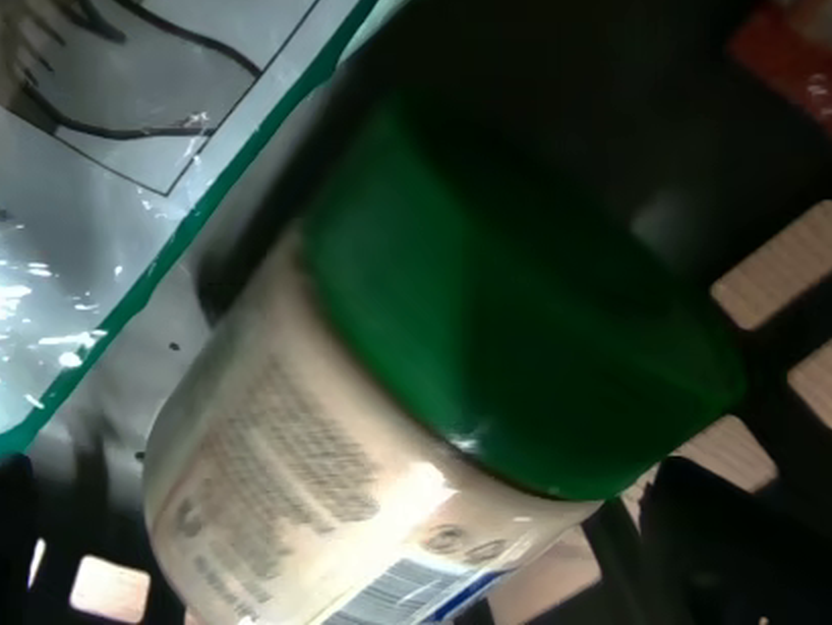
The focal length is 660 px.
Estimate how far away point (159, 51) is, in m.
0.083
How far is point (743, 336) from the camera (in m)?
0.116
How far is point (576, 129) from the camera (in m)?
0.119
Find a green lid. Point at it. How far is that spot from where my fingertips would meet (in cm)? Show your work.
Where the fingertips would meet: pixel (331, 493), depth ≈ 9.5 cm
Green lid: pixel (515, 318), depth ≈ 7.7 cm
Ahead = object depth − fingertip depth = 7.7 − 9.5 = -1.8 cm
Right of the fingertips ≈ 2.2 cm
Down from the fingertips ≈ -2.7 cm
Straight-line distance = √(ahead² + right² + down²) = √((-1.8)² + 2.2² + (-2.7)²) = 3.9 cm
